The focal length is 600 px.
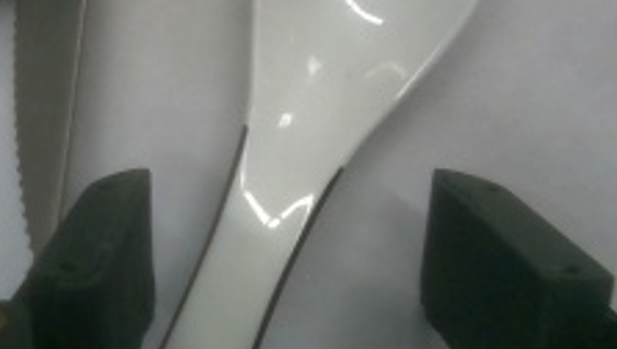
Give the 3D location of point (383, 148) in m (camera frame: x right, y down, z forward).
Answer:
(0.014, -0.005, 0.118)

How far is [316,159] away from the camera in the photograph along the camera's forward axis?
0.104 m

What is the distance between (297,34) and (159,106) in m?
0.031

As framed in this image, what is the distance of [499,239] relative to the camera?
76mm

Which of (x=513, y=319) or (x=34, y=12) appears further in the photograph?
(x=34, y=12)

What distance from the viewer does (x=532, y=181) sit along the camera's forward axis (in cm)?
11.9

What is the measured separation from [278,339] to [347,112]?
0.140ft

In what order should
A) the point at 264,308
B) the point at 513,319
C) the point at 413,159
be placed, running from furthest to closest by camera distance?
the point at 413,159 → the point at 264,308 → the point at 513,319

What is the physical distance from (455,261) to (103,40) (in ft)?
0.264

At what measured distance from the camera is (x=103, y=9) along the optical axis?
12.0cm

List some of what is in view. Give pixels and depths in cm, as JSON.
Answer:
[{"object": "white spoon", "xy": [341, 18], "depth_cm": 11.0}, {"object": "knife", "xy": [56, 6], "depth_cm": 10.9}]

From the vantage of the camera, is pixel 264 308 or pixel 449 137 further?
pixel 449 137

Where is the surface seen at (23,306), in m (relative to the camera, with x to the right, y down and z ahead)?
(-0.031, 0.014, 0.062)

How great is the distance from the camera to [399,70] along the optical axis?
109 mm

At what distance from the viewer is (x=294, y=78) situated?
107 mm

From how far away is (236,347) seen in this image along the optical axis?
95 millimetres

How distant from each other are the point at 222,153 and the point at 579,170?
0.222 ft

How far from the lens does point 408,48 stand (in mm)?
110
